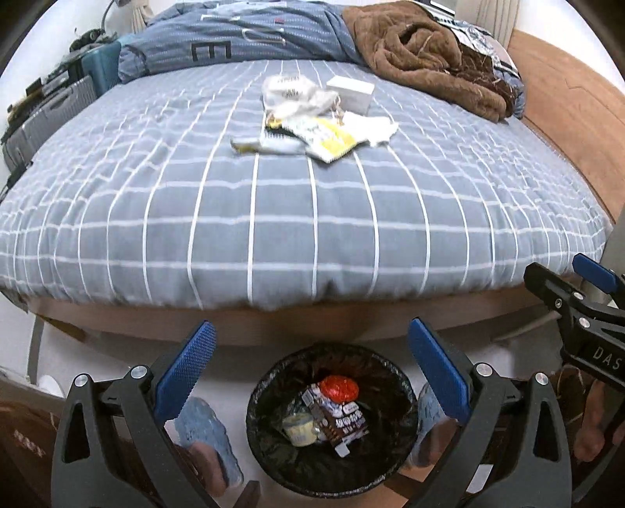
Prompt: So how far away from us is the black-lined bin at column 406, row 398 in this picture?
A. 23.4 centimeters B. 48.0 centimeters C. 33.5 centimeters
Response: C

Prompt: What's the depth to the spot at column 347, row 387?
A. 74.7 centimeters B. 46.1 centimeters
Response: B

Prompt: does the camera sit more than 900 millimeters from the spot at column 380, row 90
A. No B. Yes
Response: A

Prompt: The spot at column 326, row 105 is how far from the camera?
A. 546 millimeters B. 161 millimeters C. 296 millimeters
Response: C

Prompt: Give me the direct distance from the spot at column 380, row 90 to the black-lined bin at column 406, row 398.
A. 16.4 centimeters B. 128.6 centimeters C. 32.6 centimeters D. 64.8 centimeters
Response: D

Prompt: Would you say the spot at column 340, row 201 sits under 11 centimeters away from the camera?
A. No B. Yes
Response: A

